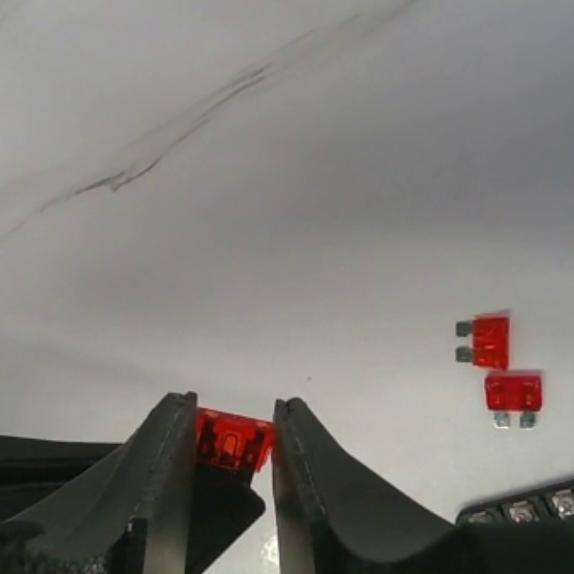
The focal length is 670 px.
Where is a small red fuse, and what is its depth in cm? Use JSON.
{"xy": [488, 353], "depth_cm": 23.8}
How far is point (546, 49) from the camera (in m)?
0.23
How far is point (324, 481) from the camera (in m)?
0.09
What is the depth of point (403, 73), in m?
0.25
